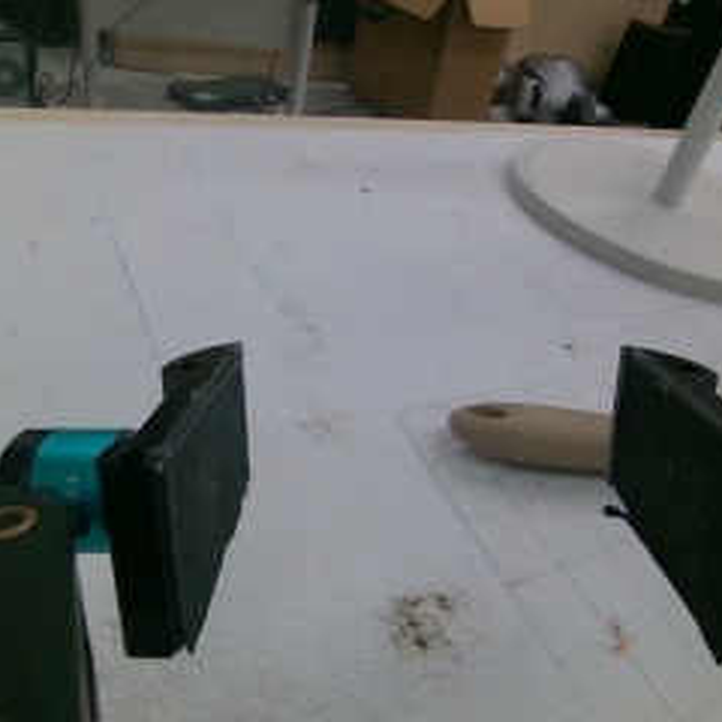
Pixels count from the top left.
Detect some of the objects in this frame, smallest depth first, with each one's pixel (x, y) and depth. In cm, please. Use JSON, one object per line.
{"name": "beige handled utensil", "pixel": [533, 434], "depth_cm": 21.5}
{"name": "cardboard box", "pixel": [410, 58], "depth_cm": 228.1}
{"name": "cardboard box", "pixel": [121, 49], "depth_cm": 228.7}
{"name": "black computer tower", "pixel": [651, 58], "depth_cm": 289.6}

